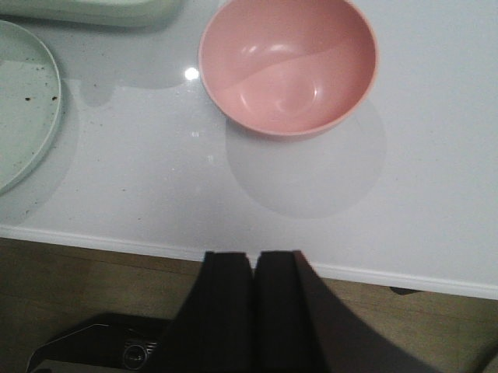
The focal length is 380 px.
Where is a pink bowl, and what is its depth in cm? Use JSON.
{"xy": [288, 66], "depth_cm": 33.7}
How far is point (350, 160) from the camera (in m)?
0.33
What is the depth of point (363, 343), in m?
0.07
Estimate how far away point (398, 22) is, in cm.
36.3
